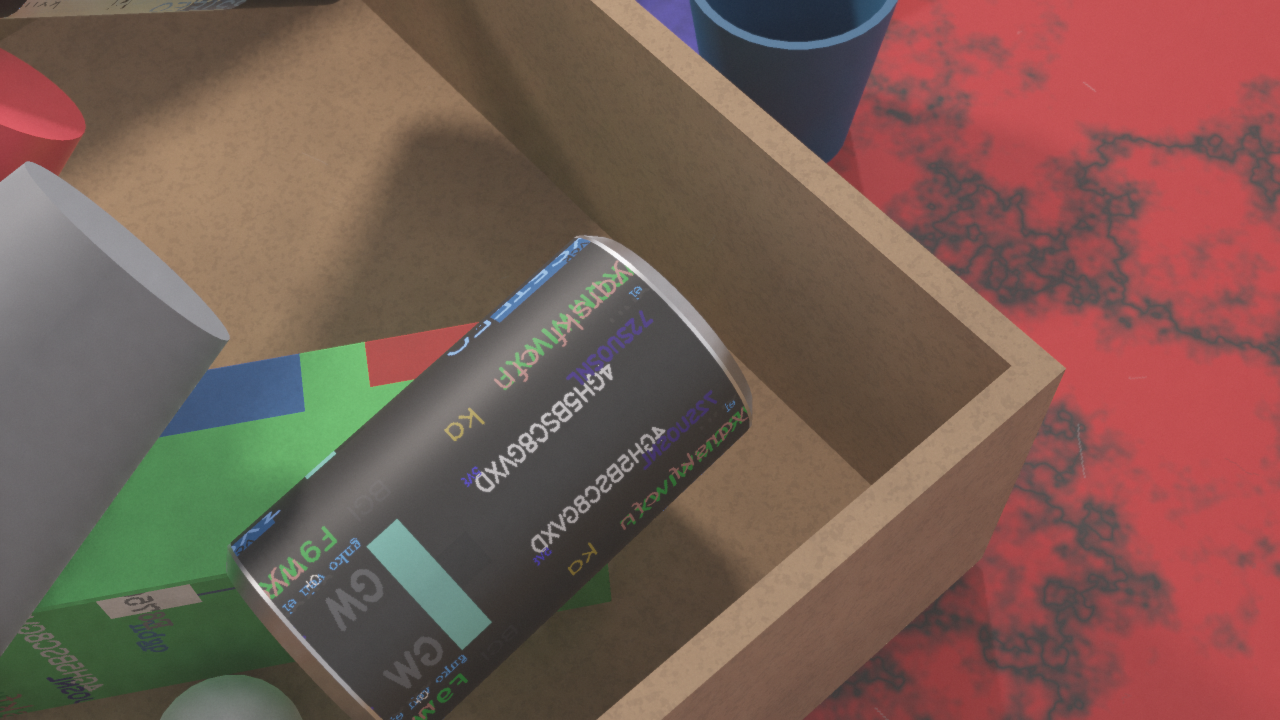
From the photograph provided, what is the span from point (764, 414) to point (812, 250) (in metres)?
0.093

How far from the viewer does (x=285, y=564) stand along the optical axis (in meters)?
0.351

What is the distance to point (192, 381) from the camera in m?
0.367

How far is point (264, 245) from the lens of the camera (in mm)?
543

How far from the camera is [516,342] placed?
36.7 cm

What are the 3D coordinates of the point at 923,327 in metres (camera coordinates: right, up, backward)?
(0.074, 0.008, -0.404)

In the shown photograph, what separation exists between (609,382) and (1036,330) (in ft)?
0.716

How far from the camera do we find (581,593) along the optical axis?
1.524ft

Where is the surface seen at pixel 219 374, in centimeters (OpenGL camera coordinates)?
(-11.8, -0.4, -43.6)

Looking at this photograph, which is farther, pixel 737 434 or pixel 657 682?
pixel 737 434

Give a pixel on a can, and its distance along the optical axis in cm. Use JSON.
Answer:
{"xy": [493, 485], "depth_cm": 35.4}

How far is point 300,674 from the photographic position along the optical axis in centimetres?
46.6

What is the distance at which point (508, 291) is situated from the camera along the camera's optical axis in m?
0.532

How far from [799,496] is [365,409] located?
0.144m

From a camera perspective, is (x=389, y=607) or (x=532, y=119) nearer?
(x=389, y=607)

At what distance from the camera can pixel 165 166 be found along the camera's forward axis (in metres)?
0.561

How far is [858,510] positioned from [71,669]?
0.231 m

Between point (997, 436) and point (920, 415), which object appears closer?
point (997, 436)
